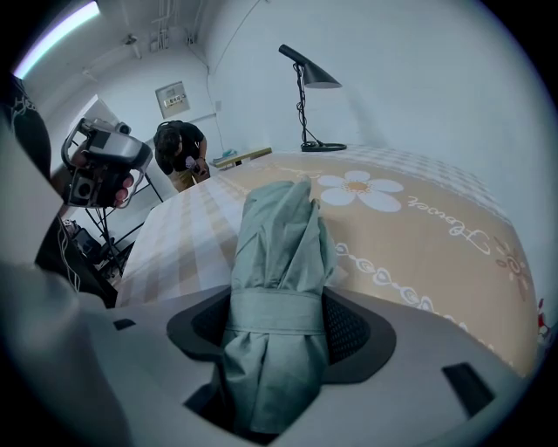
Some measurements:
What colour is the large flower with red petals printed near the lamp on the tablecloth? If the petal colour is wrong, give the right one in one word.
White
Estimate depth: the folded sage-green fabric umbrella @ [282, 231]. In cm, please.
9.6 centimeters.
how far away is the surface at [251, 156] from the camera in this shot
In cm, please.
129.6 centimeters.
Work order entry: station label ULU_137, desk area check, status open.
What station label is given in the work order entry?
The station label is ULU_137.
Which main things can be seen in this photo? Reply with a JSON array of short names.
["umbrella", "gripper", "table", "tablecloth", "desk lamp", "person", "ceiling light"]
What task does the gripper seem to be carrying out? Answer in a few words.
Handling a folded umbrella
